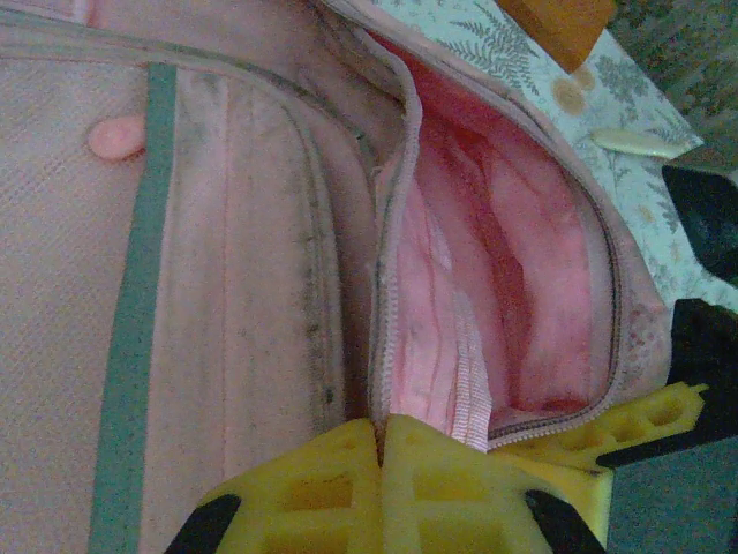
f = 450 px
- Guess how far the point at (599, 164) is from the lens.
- 40.3 cm.
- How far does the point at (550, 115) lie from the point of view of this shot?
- 39.3 cm.
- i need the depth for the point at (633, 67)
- 47.4 cm.
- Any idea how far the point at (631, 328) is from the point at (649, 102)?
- 44.6 cm.
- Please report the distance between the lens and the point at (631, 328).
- 13.3 cm.
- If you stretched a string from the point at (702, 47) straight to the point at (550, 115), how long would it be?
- 25.2 cm.
